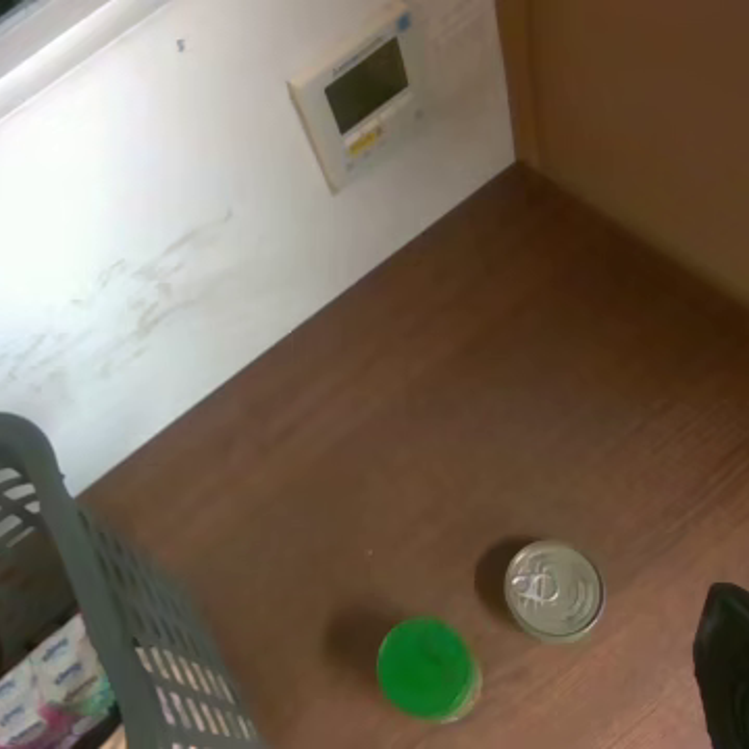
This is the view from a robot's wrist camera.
Prompt: Gripper vs the green-lidded jar near (x=429, y=675) in the camera picture: move up or move down to point straight at it? Answer in a sentence.
Response: Per the wrist feed, pointing the jaws at the green-lidded jar near (x=429, y=675) needs a move down.

Prompt: What lateral correction lines the TCP up with the green-lidded jar near (x=429, y=675), in centimeters? Answer in a sentence.
Response: With respect to the gripper tips, the lateral displacement of the green-lidded jar near (x=429, y=675) is 5.3 centimetres to the right.

Prompt: Determine if the end effector, advanced 15 centimetres along its pointing direction, would still be short of the green-lidded jar near (x=429, y=675). Reply YES or NO.
Response: YES

